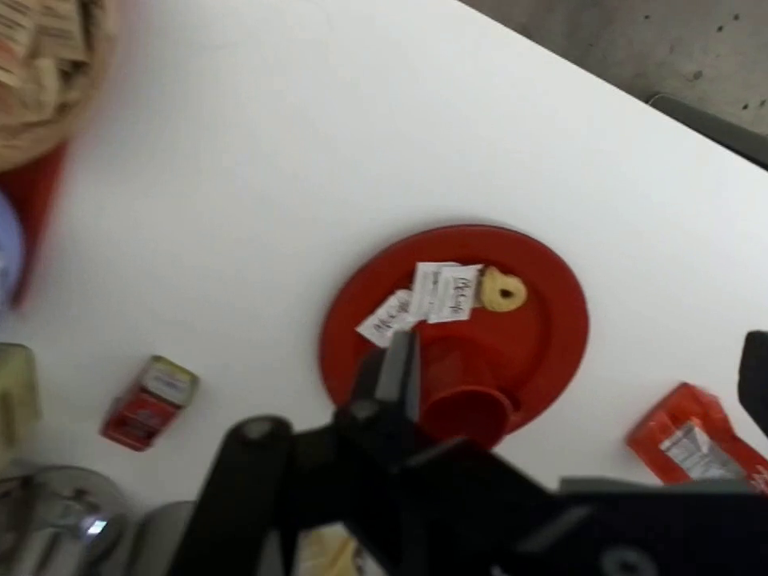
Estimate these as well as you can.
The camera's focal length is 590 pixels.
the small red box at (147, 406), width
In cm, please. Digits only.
4.7
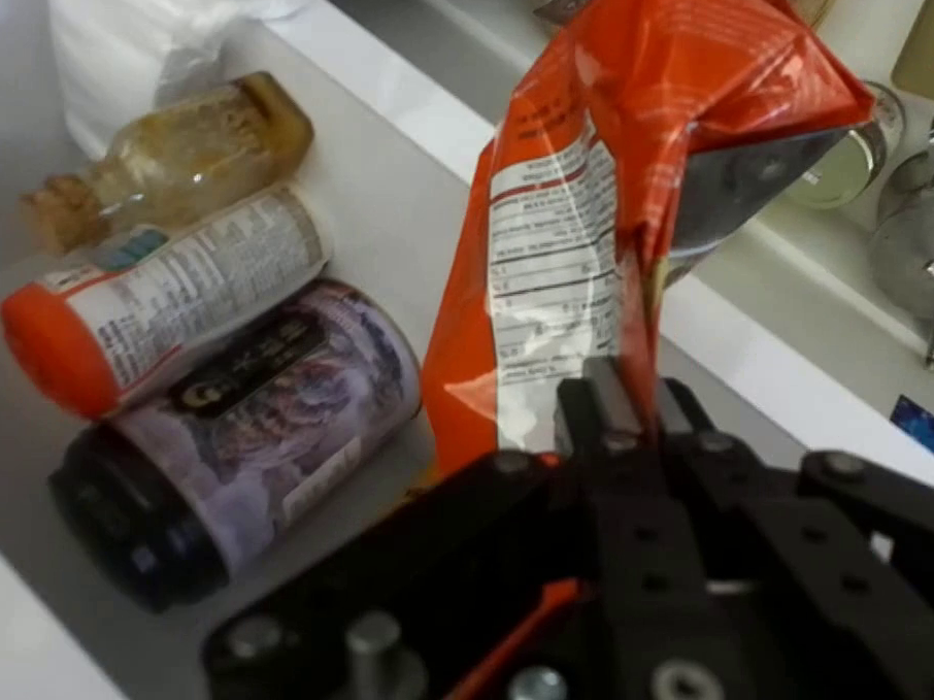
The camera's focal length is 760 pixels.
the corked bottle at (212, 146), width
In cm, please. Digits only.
4.8
